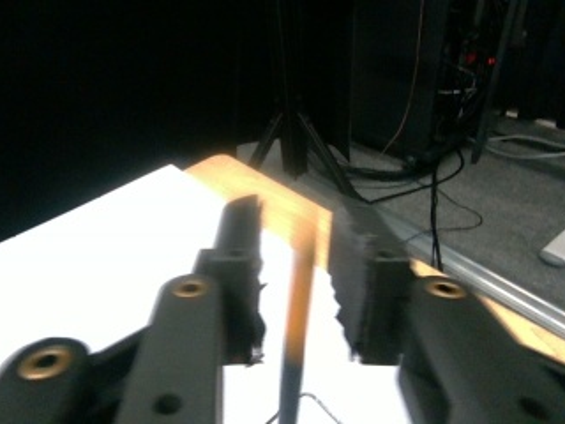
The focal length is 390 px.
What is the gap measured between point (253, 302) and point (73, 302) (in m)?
0.397

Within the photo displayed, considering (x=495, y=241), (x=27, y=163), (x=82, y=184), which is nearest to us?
(x=27, y=163)

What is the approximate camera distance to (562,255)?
1.196 meters

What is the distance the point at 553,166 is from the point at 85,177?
1.761 meters

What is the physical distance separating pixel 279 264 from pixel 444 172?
141.1 cm

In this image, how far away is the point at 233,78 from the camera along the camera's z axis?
55.07 inches

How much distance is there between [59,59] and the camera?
3.153 feet

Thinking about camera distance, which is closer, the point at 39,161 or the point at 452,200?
the point at 39,161

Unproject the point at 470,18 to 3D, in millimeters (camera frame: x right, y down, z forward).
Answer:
(761, -787, 1603)

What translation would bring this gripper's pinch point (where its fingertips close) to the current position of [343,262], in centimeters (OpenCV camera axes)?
(1.3, 0.6, -1.9)

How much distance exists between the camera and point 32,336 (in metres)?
0.369

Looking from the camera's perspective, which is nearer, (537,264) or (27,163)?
(27,163)

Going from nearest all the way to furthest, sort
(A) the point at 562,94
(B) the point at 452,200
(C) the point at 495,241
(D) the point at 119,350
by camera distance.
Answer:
(D) the point at 119,350, (C) the point at 495,241, (B) the point at 452,200, (A) the point at 562,94

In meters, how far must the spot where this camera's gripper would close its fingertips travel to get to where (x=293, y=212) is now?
0.405

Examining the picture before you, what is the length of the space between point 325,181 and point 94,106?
3.180 feet

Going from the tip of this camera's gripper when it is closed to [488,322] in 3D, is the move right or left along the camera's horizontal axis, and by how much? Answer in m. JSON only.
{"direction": "right", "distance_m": 0.032}

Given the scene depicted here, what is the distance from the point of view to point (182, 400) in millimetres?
46

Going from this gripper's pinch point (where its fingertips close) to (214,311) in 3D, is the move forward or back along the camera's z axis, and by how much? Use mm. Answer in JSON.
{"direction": "back", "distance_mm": 49}

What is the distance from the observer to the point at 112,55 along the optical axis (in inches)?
41.50

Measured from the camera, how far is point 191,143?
1393mm

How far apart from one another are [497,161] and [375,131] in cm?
53.5

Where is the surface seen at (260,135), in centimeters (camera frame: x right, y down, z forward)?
(-9.7, -32.6, 162.7)

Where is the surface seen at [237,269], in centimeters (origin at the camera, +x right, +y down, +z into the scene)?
(-0.9, 1.2, 7.7)

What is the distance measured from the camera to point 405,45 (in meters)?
1.320

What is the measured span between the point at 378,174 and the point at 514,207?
49.2 centimetres

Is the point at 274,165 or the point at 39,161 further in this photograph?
the point at 274,165

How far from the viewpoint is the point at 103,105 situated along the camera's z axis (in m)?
1.097
